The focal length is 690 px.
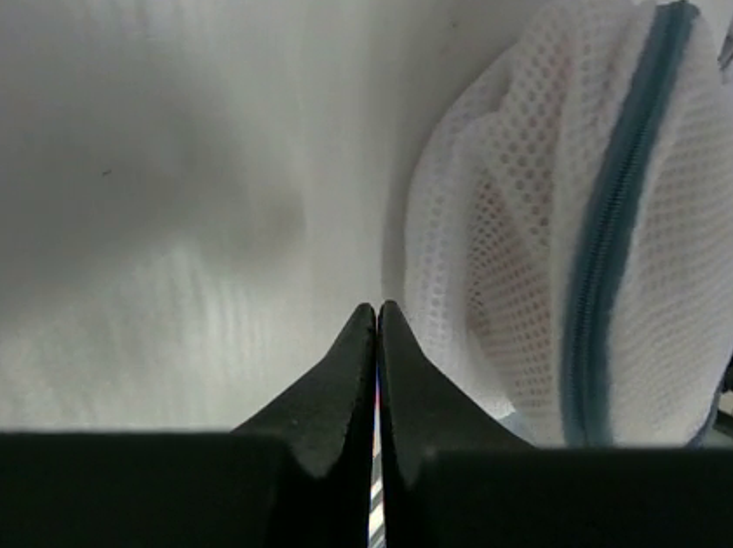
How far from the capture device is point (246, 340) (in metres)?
0.169

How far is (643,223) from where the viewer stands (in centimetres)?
16.5

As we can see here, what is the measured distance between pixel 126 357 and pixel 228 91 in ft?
0.185

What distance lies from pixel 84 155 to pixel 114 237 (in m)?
0.018

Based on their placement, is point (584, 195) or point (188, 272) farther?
point (584, 195)

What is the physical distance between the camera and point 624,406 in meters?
0.178

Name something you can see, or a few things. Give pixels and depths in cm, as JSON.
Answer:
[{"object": "laundry bag", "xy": [578, 230], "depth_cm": 16.4}]

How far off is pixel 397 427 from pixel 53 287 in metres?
0.066

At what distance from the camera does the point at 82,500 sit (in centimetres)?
3.2

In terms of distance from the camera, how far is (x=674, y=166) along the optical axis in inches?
6.63

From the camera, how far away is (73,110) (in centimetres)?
10.4

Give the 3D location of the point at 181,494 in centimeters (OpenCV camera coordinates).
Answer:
(-0.9, 1.0, 3.2)

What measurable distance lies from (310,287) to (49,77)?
96 mm

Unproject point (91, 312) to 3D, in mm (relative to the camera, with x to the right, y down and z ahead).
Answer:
(-50, 7, 125)

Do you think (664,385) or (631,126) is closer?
(631,126)

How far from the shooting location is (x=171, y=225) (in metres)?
0.132

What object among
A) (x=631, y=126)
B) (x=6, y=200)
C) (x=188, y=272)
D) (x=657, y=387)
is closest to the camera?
(x=6, y=200)

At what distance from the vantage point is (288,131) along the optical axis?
0.487 feet
